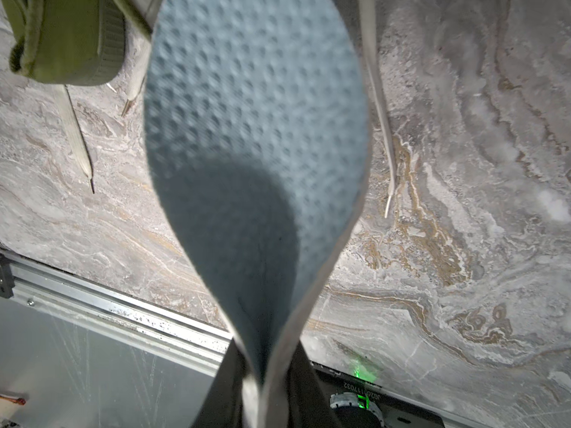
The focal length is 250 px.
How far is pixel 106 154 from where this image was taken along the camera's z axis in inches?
9.64

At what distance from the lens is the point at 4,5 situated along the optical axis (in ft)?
0.509

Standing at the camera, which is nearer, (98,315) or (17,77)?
(17,77)

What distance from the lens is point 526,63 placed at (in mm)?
176

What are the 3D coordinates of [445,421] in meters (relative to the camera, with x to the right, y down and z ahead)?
(0.191, 0.233, 0.326)

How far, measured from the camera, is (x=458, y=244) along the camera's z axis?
0.233 meters

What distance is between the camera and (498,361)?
280 mm

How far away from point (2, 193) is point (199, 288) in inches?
10.61

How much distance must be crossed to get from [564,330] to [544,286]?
0.052 m

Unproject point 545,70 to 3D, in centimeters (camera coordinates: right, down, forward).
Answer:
(17.1, -8.8, 17.7)

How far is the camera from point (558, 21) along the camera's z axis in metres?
0.166

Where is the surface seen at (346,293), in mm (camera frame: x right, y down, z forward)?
(62, 76, 271)

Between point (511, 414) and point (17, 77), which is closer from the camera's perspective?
point (17, 77)

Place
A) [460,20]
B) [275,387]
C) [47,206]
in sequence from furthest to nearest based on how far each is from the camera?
[47,206] > [460,20] > [275,387]

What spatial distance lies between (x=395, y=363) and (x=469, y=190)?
19.7 centimetres

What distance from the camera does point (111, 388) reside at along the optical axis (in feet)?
1.373

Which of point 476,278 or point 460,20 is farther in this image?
point 476,278

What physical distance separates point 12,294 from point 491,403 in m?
0.648

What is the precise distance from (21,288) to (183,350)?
26.3 cm

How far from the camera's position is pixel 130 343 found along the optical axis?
35.8cm

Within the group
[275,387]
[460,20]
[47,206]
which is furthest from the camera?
[47,206]

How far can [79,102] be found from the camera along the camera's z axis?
226 mm

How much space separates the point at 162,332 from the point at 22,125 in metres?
0.282
